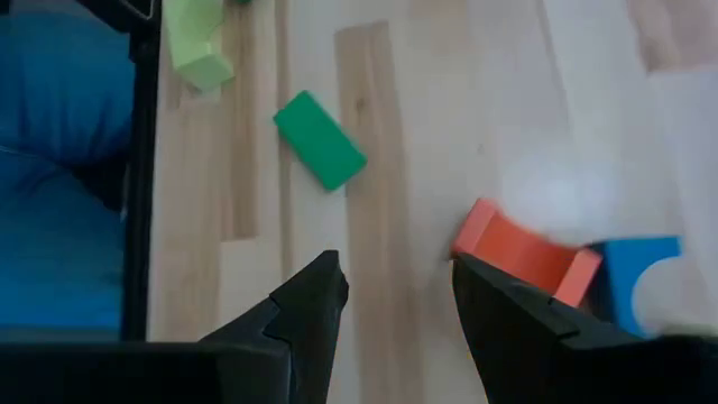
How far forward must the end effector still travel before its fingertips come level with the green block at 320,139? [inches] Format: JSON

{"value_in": 4.8}

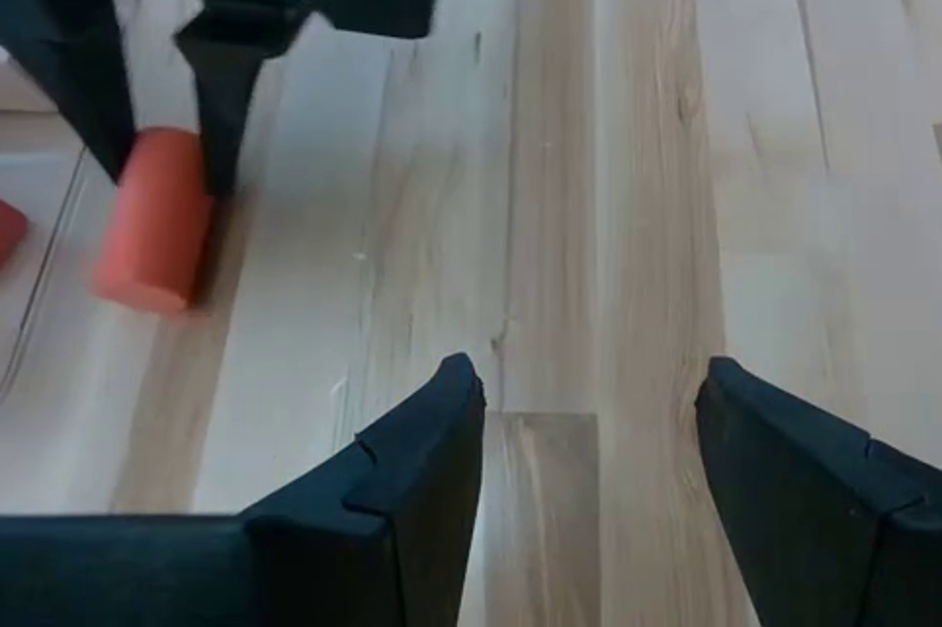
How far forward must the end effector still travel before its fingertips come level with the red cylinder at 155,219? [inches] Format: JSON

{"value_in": 4.4}

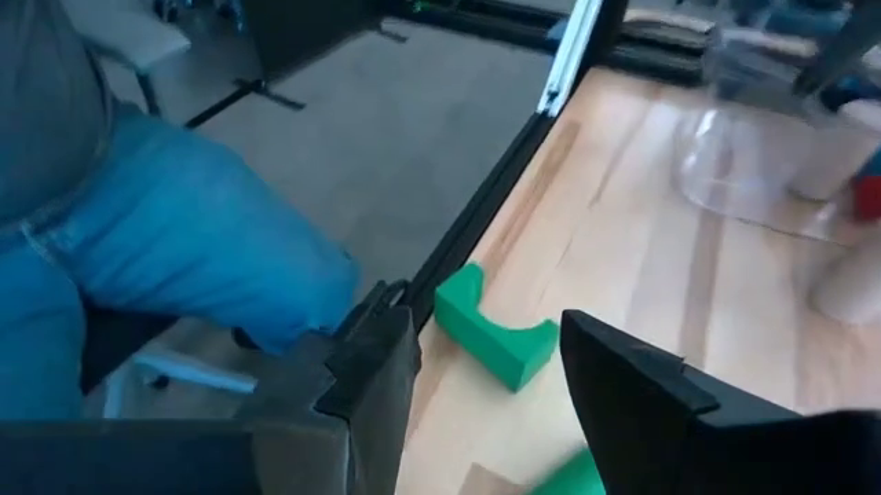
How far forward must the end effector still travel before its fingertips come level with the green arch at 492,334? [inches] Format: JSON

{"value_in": 3.6}

